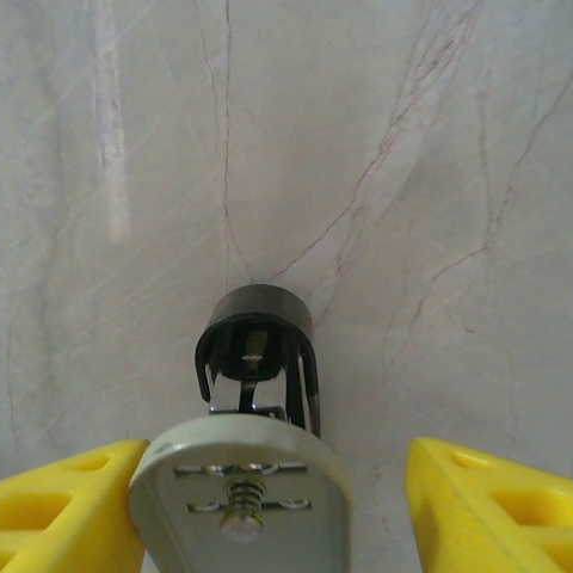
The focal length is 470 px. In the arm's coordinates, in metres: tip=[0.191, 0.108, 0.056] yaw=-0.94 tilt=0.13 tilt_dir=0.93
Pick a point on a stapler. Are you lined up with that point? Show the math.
Stapler: at (253, 328)
Where the gripper would land: (278, 464)
Error right in the image ≈ -0.006 m
Error up in the image ≈ 0.022 m
Image right, in the arm's axes = (cos(yaw), sin(yaw)) = (cos(-0.94), sin(-0.94)) = (0.590, -0.808)
Image up, in the arm's axes = (-sin(yaw), cos(yaw)) = (0.808, 0.590)
Move = error right × image right + error up × image up = -0.006 × (0.590, -0.808) + 0.022 × (0.808, 0.590) = (0.014, 0.018) m
Goal = tip + move = (0.191, 0.108) + (0.014, 0.018) = (0.205, 0.126) m
Length of the move = √(0.014² + 0.018²) = 0.023 m
Lined up (within 0.02 m)? 0.023 ≥ 0.02, so no
